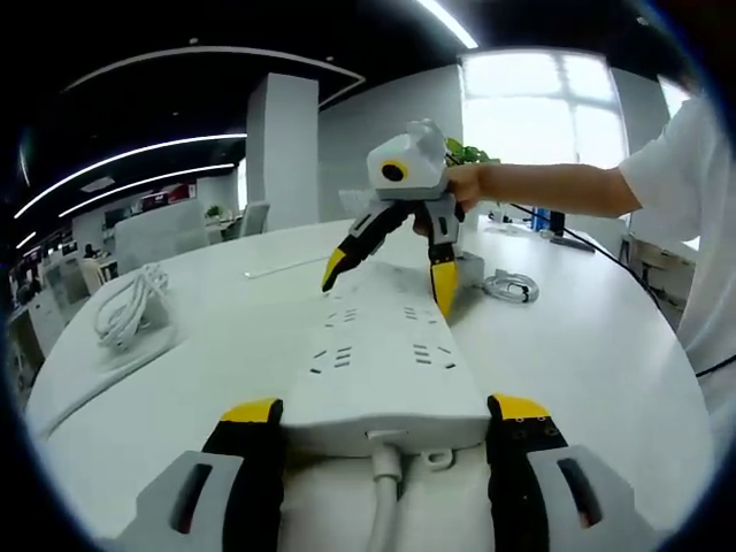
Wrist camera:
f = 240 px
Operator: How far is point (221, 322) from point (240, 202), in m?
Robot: 5.48 m.
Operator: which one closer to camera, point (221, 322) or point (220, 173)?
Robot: Point (221, 322).
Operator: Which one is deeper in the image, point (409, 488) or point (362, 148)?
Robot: Point (362, 148).
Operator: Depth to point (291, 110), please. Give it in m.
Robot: 2.05 m.
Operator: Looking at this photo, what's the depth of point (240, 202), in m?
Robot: 4.48 m.
